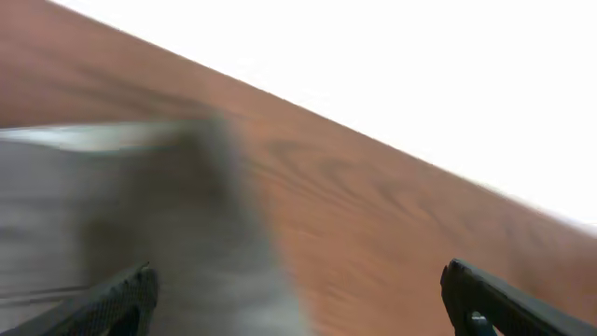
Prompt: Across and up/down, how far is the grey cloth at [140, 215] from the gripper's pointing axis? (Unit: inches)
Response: left 6.6 inches / down 4.4 inches

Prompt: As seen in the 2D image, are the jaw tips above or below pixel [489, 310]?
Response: above

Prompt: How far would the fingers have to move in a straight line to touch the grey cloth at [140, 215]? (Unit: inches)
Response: 11.0 inches

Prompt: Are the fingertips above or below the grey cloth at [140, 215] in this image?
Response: below

